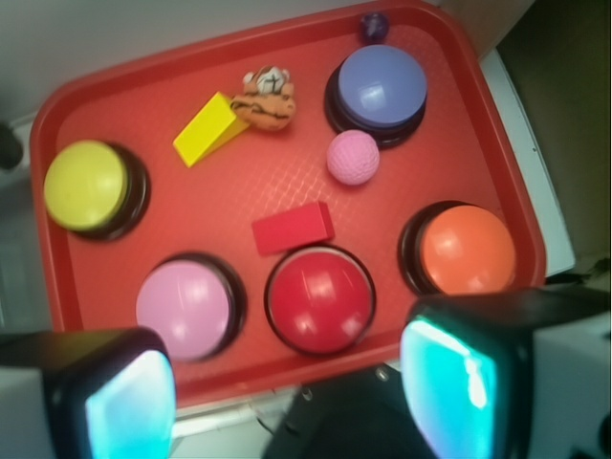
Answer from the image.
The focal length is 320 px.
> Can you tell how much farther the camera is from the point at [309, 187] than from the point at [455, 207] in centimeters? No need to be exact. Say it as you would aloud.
Four centimetres
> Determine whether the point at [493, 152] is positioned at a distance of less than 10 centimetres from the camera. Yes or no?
No
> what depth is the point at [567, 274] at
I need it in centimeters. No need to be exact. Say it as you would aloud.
Twenty-seven centimetres
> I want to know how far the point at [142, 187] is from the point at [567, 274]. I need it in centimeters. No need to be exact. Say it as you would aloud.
Thirty-nine centimetres
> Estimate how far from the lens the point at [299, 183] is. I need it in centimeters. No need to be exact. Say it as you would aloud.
Twenty-eight centimetres
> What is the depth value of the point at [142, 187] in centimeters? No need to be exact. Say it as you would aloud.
Twenty-seven centimetres
